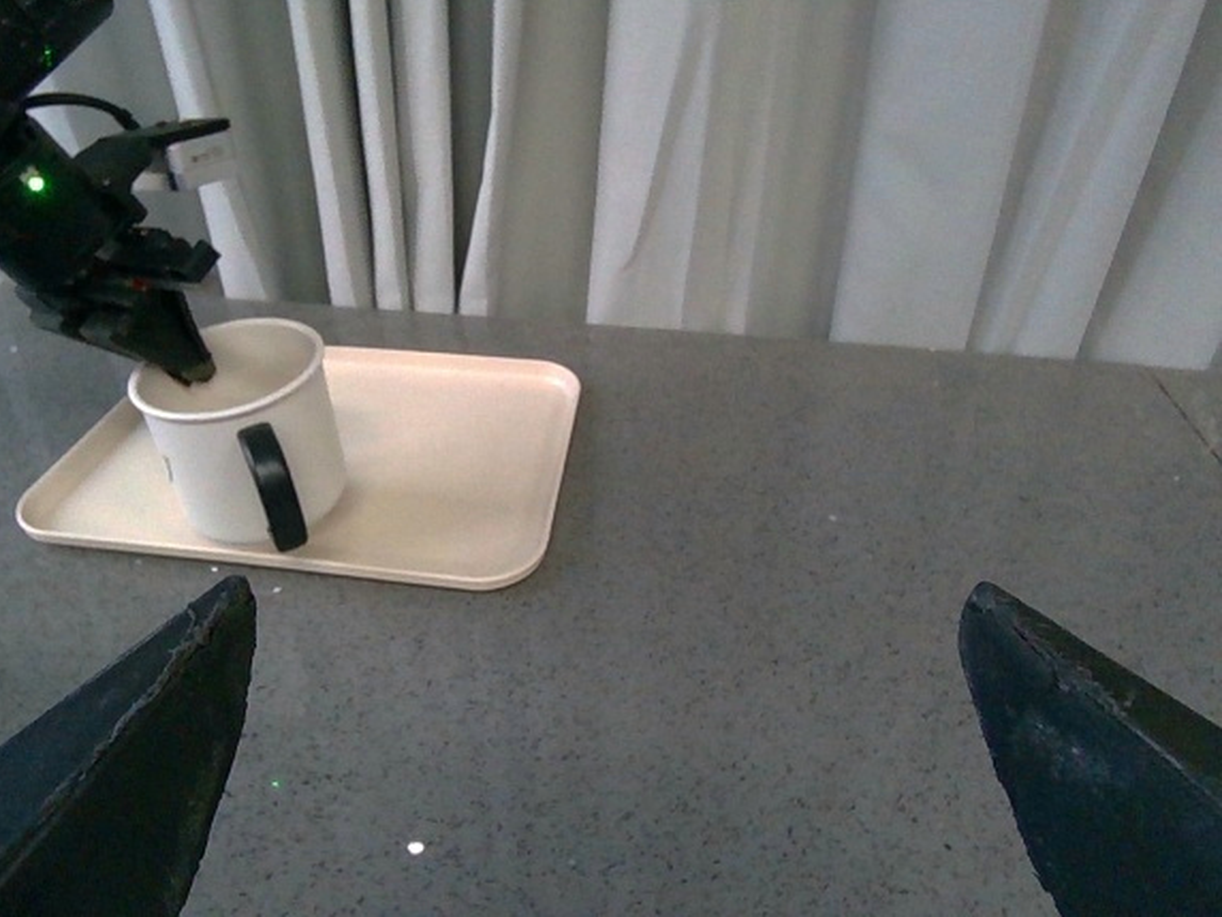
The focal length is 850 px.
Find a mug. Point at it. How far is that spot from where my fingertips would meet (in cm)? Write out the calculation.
Where the fingertips would meet: pixel (605, 605), depth ≈ 10.0 cm
Mug: pixel (251, 447), depth ≈ 40.7 cm
Ahead = object depth − fingertip depth = 40.7 − 10.0 = 30.7 cm
Right of the fingertips ≈ -14.6 cm
Down from the fingertips ≈ -0.6 cm
Distance = √(ahead² + right² + down²) = √(30.7² + (-14.6)² + (-0.6)²) = 34.0 cm
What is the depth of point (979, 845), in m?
0.320
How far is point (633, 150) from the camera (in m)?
0.586
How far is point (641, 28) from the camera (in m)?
0.533
